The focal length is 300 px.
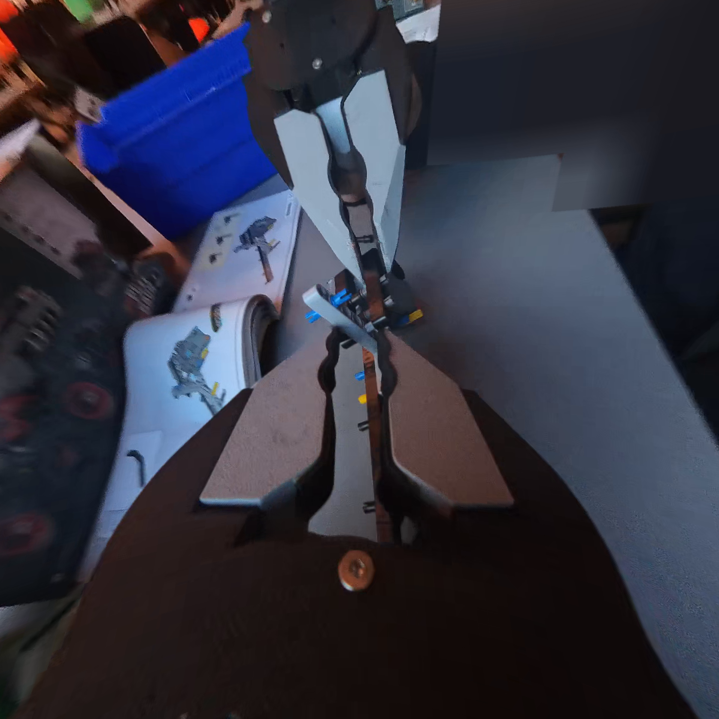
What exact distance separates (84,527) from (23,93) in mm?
2261

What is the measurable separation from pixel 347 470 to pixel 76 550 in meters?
0.189

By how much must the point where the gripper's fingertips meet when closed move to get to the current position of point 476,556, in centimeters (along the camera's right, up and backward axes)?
(2.1, -5.0, 9.9)

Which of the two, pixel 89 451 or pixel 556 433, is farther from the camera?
pixel 89 451

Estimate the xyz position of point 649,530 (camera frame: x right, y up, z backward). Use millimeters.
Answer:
(129, -76, -134)

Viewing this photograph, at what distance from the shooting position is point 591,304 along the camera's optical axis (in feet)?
0.636

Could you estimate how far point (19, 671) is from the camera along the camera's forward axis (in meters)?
0.178

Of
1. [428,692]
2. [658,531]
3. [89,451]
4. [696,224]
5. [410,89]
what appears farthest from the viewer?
[89,451]

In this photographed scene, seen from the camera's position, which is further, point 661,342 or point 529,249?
point 529,249

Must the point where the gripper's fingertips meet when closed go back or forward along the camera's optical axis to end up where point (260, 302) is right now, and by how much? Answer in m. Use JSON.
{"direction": "forward", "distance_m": 0.081}

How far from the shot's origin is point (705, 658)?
0.113 meters

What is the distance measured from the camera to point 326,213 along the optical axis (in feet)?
0.538

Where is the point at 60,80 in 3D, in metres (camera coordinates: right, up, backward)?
(-2.413, 2.253, -2.437)

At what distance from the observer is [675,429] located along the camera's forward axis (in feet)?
0.491

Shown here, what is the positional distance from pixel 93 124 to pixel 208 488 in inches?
23.87

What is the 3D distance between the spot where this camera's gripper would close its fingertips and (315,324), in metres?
0.106

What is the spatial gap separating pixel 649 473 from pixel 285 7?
0.993 ft

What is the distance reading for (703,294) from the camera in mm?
171

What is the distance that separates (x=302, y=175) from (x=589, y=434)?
208 mm

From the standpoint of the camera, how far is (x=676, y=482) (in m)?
0.140

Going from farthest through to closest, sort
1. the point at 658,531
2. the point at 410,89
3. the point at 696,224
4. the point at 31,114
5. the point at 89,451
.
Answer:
the point at 31,114 > the point at 89,451 > the point at 696,224 > the point at 410,89 > the point at 658,531

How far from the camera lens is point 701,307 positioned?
0.171 metres

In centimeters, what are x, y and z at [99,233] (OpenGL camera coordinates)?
(-21.7, 10.5, -25.2)

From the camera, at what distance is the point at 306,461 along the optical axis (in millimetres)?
72

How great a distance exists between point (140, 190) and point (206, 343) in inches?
9.74

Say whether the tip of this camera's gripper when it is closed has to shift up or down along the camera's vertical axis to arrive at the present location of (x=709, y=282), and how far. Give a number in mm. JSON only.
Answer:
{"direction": "up", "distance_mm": 28}
